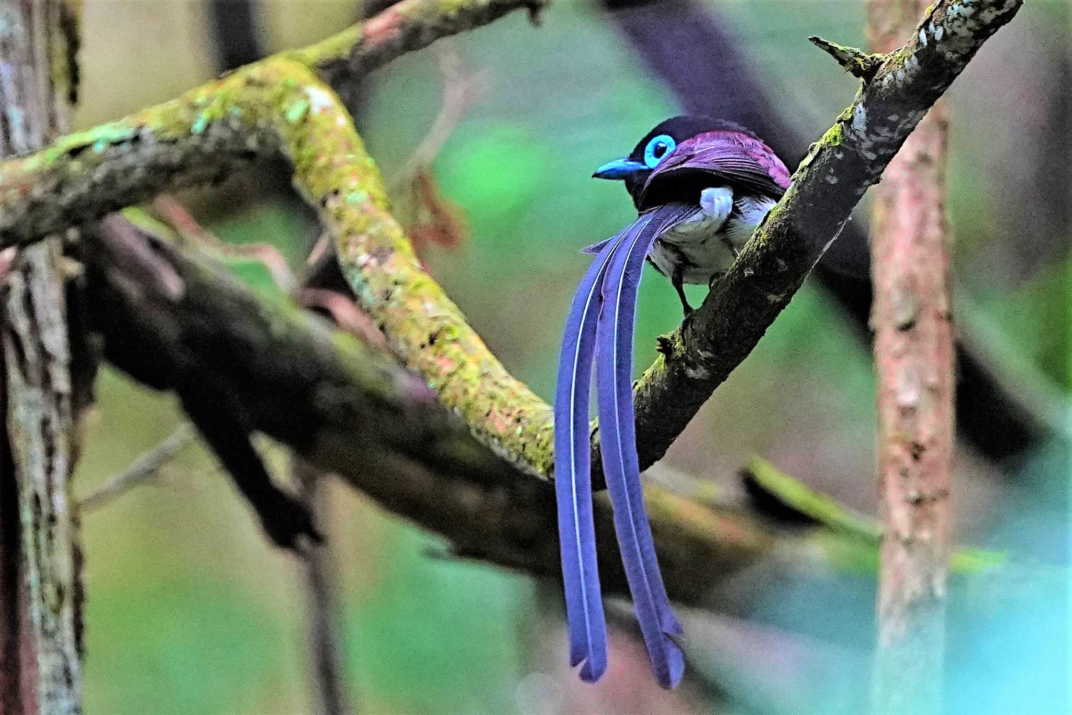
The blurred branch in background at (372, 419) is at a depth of 40.5 inches.
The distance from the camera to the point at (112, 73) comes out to 44.0 inches.
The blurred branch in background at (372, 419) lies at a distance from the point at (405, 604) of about 5.8 inches.
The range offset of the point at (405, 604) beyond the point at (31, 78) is 6.6 inches.
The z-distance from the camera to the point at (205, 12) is 44.5 inches.
